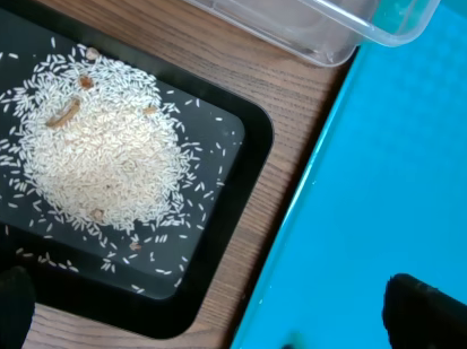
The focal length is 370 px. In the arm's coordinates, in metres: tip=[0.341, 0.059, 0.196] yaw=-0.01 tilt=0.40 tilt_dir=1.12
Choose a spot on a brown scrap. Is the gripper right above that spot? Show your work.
Brown scrap: at (57, 121)
Spot straight below the gripper: (164, 176)
Gap right in the image ≈ -0.079 m
Gap up in the image ≈ 0.043 m
Image right, in the arm's axes = (cos(yaw), sin(yaw)) = (cos(-0.01), sin(-0.01)) = (1.000, -0.010)
Image up, in the arm's axes = (-sin(yaw), cos(yaw)) = (0.010, 1.000)
Move = gap right · image right + gap up · image up = -0.079 · (1.000, -0.010) + 0.043 · (0.010, 1.000) = (-0.079, 0.044) m
Goal = tip + move = (0.341, 0.059) + (-0.079, 0.044) = (0.262, 0.103) m
Length of the move = √((-0.079)² + 0.044²) = 0.090 m
Lined up (within 0.02 m)? 0.090 ≥ 0.02, so no
